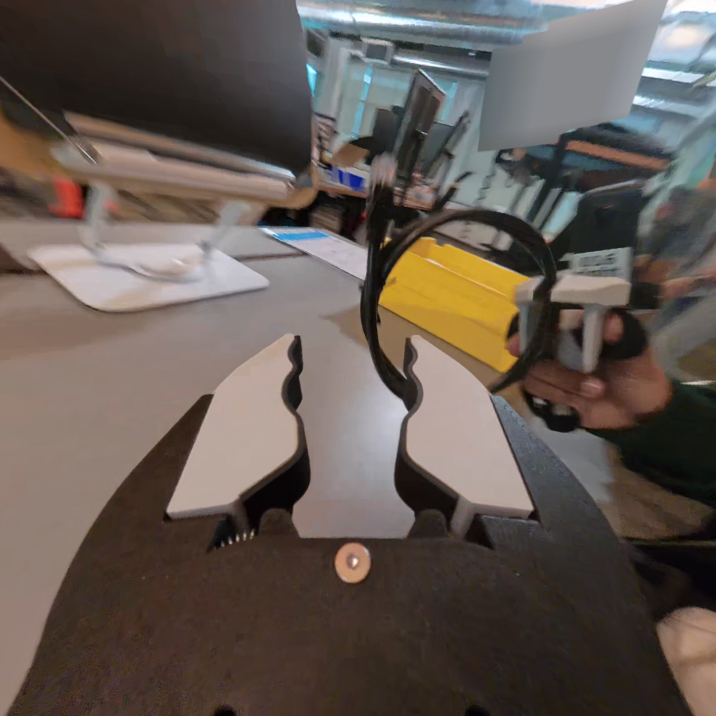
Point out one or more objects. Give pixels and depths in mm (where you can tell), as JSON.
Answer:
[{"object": "grey table", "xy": [116, 387], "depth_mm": 228}, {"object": "yellow bin", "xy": [445, 302], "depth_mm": 444}, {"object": "white stand", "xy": [147, 279], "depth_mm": 366}, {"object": "paper sheet", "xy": [329, 248], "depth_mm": 729}, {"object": "coiled black cable", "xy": [367, 306]}]

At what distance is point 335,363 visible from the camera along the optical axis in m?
0.338

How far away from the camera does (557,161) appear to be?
4.567 ft

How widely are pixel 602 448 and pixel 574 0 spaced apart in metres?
5.041

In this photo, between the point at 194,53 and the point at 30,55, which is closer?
the point at 30,55

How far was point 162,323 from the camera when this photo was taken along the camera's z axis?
0.310 m

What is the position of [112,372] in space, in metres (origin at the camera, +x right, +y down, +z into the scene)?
(-0.195, 0.012, 0.239)

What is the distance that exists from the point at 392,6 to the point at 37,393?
6.225m

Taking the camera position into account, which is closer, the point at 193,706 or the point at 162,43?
the point at 193,706

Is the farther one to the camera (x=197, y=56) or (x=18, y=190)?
(x=18, y=190)

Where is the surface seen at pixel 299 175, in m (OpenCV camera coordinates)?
(-0.075, -0.235, 0.386)

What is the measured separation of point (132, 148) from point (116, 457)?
245 millimetres

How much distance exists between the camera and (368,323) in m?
0.159

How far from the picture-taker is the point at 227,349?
304 millimetres

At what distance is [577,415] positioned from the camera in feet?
0.843

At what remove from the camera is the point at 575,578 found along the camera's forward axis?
5.1 cm

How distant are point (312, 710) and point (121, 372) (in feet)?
0.910

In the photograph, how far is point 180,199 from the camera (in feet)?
11.266
